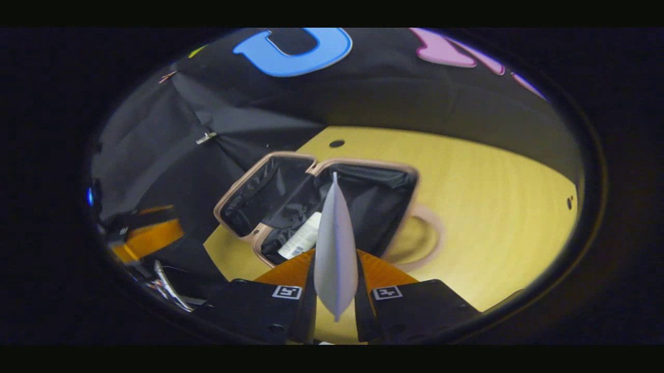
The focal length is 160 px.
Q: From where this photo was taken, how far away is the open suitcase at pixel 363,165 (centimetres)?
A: 31.3 centimeters
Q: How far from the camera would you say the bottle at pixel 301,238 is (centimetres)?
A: 27.7 centimeters
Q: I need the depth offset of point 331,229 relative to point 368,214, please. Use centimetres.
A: -16.8 centimeters
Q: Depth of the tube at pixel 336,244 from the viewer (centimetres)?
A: 10.9 centimeters
